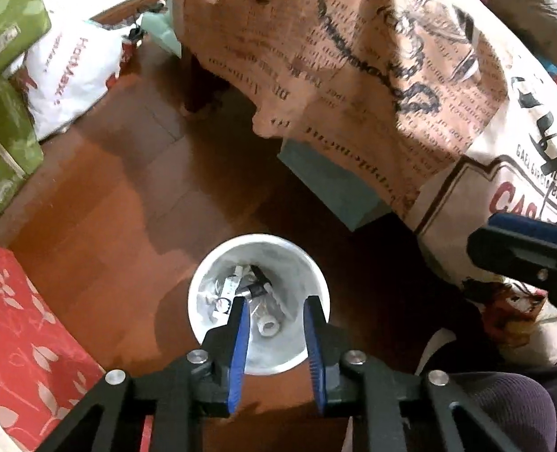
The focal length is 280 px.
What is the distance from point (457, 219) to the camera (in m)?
0.24

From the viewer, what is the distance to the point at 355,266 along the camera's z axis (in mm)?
578

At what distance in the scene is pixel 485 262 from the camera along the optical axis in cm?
9.2

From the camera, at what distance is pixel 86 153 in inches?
20.01

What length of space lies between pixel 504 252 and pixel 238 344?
110 millimetres

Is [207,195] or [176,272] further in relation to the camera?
[207,195]

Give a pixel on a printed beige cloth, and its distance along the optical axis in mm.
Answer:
(389,61), 188 mm

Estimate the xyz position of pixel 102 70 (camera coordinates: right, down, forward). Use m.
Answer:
(-0.435, -0.394, 0.496)

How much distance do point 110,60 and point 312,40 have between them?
0.61m

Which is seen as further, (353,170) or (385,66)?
(353,170)

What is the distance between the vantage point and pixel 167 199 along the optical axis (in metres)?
0.53

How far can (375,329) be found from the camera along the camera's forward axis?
54.9 centimetres

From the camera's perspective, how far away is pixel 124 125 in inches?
21.56

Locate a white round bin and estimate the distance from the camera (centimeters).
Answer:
[300, 270], 39.2 centimeters

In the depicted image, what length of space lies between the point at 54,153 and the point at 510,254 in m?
0.78

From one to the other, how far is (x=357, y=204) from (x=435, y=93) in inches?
13.64

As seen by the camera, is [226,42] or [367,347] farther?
[367,347]

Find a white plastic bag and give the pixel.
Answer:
[68, 74]

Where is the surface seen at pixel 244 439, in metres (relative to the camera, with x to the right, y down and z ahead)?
(-0.069, 0.429, 0.426)

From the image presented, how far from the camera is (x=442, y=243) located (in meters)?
0.27
